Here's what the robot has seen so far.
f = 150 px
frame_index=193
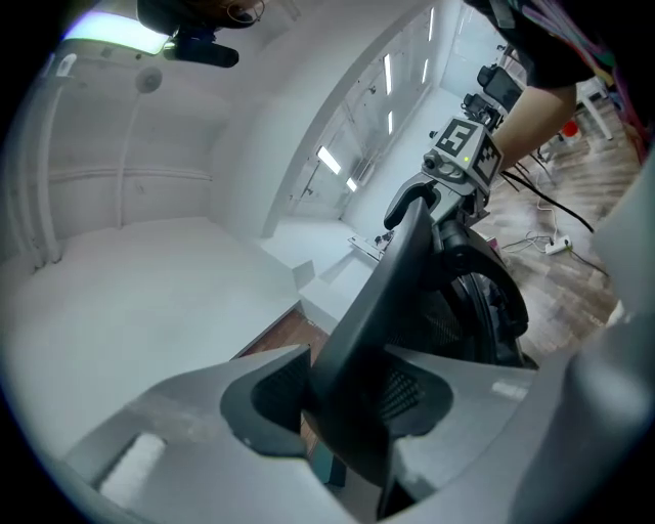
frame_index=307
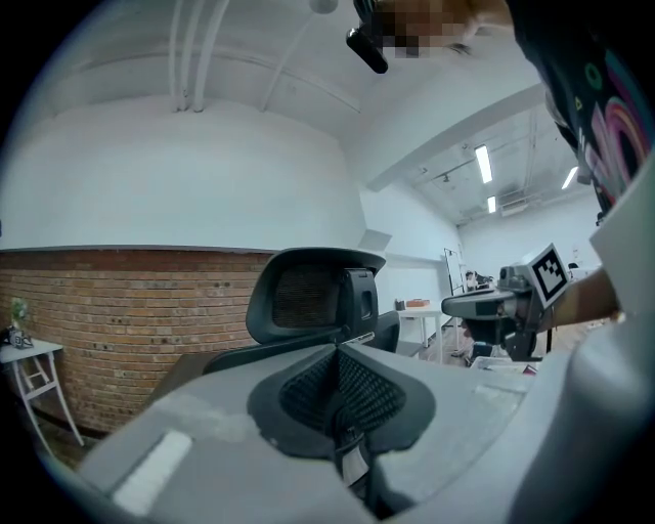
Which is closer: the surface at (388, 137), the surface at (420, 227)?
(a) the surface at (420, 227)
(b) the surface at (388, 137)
b
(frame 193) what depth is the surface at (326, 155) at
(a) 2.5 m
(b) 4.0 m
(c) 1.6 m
a
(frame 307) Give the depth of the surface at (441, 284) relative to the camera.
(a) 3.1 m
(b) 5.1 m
a
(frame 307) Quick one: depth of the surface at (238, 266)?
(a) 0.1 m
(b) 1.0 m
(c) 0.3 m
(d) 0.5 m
b
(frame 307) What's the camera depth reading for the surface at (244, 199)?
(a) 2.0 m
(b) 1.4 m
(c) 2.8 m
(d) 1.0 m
d
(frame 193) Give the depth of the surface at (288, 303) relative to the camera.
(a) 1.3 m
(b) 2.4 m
a
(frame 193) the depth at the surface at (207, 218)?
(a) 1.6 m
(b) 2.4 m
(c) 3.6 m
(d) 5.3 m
a
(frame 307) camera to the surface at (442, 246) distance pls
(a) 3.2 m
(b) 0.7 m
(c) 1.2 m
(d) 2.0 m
a
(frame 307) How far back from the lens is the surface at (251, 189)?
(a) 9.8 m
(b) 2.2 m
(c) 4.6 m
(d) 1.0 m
d
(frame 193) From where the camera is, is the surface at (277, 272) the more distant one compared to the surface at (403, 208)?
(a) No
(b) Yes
b
